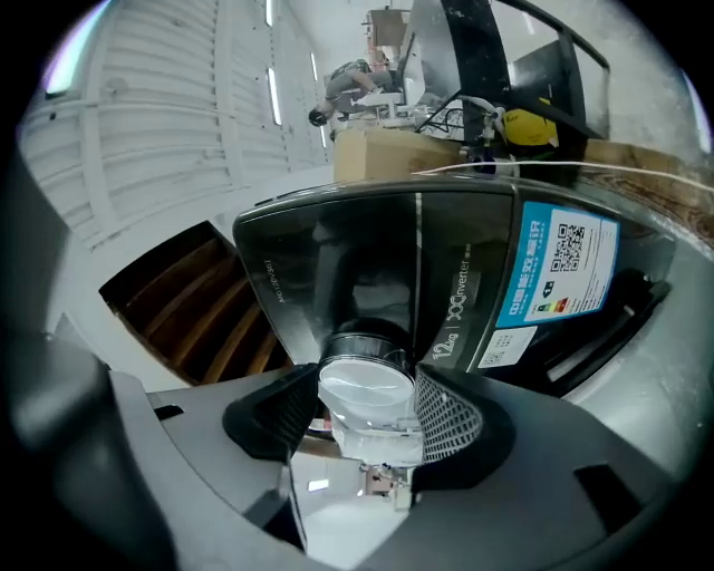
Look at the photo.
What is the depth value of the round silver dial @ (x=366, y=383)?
9.1 centimeters
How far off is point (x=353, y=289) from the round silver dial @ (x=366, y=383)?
5.8 centimeters
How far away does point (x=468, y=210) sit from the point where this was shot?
5.6 centimeters
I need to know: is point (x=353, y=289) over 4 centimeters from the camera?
yes
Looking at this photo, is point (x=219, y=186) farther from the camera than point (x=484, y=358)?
yes
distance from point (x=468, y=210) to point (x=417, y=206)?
2.3 centimeters
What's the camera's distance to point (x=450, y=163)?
62.4 centimeters
